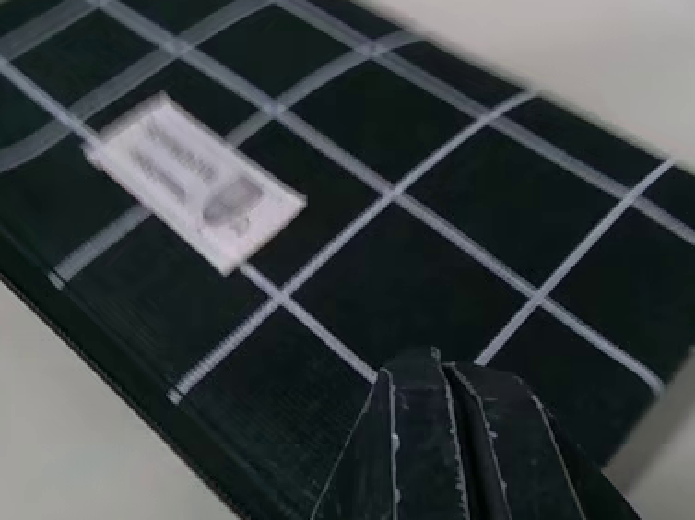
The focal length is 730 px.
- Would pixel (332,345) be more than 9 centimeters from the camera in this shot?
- yes
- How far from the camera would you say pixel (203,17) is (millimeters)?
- 212 millimeters
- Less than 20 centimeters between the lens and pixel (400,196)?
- yes
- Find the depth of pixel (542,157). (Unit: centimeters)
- 16.3 centimeters
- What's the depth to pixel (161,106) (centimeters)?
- 19.0 centimeters
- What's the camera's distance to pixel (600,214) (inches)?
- 6.0 inches
